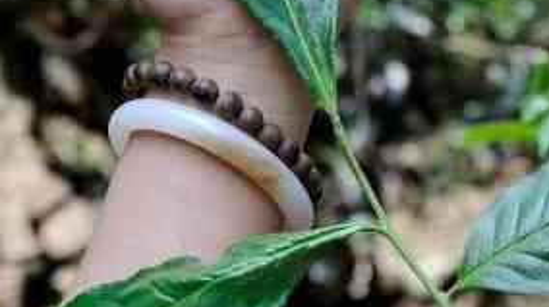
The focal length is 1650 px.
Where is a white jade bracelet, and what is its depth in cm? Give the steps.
Pixel: (217, 147)
Opposite edges: (124, 103), (314, 209)
Apparent span = √((314 − 124)² + (209 − 103)²) = 218 px
Real span ≈ 7.5 cm
Depth = focal length × real span / apparent span = 1650 × 7.5 / 218 = 56.8 cm
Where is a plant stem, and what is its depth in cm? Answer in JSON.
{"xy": [406, 251], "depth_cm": 51.9}
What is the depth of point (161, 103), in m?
0.568
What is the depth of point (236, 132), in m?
0.560
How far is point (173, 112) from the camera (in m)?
0.564
